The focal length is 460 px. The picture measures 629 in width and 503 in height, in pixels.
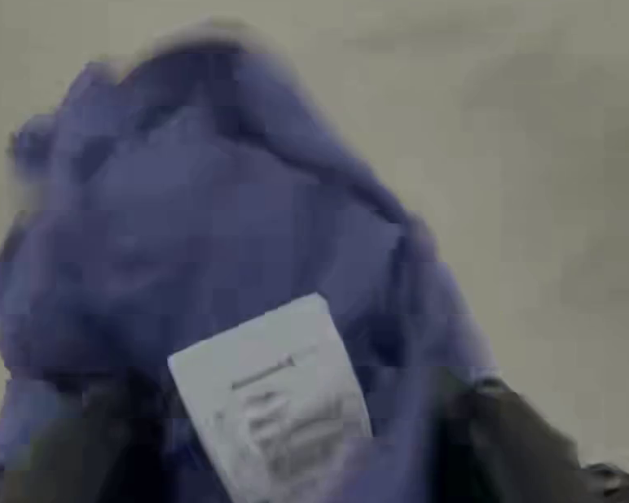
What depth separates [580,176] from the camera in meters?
0.274

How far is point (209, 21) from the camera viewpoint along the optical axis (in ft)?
0.753

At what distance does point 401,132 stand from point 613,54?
25.6 cm

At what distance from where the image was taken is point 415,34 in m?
0.266

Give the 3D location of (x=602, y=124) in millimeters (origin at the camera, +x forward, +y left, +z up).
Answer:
(295, -216, 84)

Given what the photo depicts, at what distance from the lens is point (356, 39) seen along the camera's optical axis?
251 mm

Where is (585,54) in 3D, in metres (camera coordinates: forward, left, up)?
(0.315, -0.226, 0.150)

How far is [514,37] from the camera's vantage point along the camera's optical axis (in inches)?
11.59

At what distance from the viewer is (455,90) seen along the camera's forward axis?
0.861 feet

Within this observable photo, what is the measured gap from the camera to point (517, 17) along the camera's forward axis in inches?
11.95

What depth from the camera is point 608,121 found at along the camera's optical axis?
29.8 centimetres

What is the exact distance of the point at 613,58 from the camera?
32.8 cm

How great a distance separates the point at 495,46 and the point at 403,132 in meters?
0.116

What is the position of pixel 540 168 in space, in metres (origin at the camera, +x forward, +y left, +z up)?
(0.265, -0.141, 0.046)
